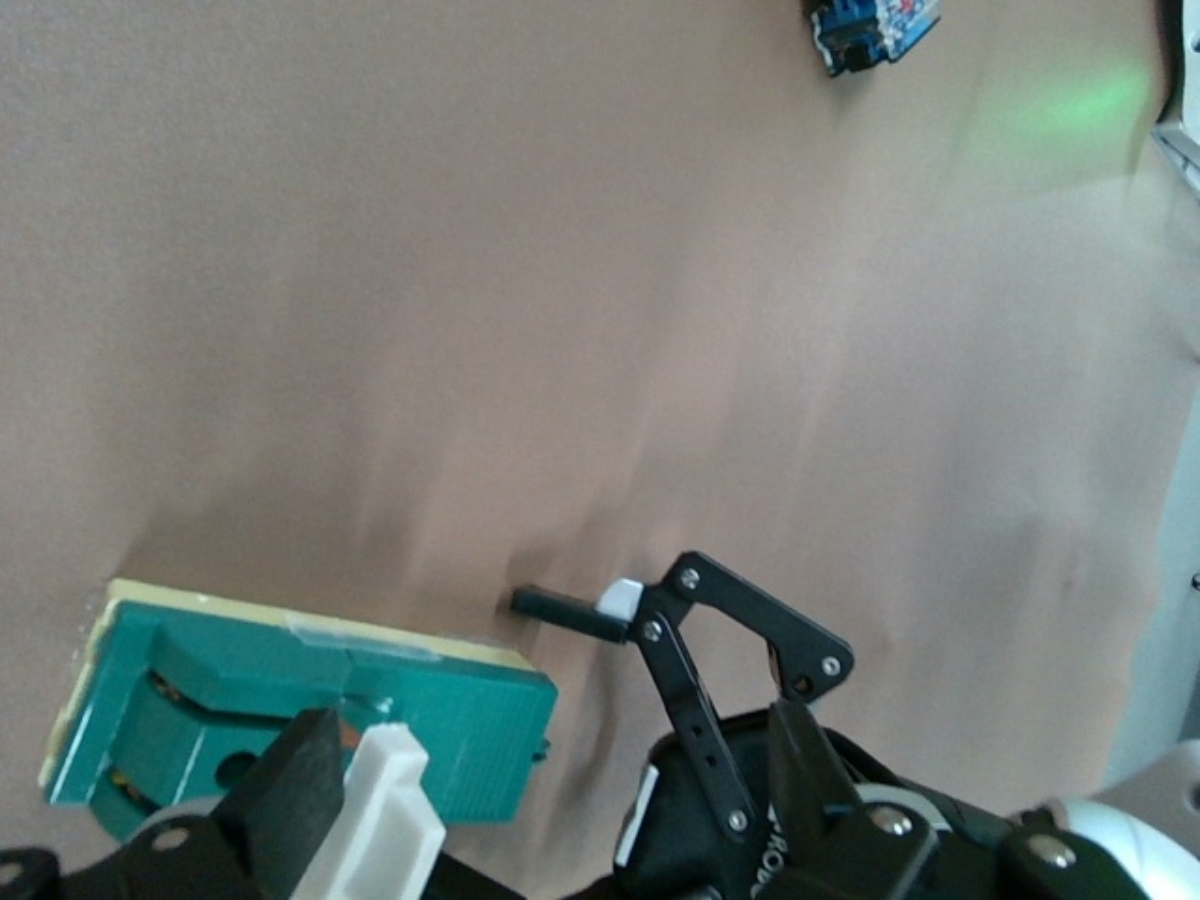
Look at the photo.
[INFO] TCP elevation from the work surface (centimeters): 7.5
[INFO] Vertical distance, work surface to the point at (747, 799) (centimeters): 8.2
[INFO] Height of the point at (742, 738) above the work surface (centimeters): 7.4
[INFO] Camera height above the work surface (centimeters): 20.5
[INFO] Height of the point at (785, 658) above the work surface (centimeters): 7.5
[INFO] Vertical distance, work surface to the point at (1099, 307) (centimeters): 0.0
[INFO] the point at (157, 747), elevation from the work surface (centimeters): 3.8
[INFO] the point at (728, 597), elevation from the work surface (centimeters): 6.0
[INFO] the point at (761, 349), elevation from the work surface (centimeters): 0.0
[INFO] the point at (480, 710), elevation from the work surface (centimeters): 3.0
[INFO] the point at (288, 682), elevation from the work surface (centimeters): 4.4
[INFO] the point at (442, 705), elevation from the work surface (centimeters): 3.0
